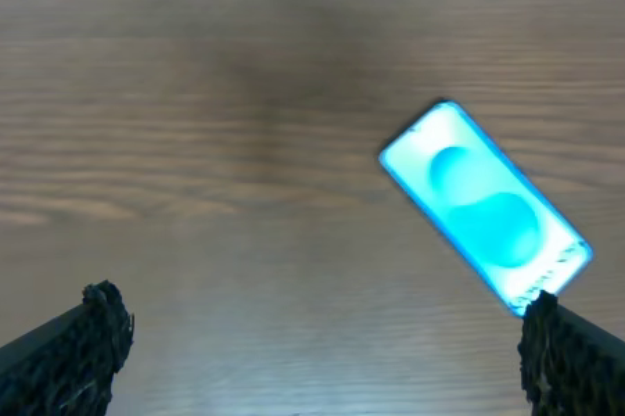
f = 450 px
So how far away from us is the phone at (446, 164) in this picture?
33.5 cm.
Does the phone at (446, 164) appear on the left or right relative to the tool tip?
Right.
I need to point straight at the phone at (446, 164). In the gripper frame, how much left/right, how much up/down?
Right by 9.1 cm, down by 7.3 cm.
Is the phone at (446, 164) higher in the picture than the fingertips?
Yes.
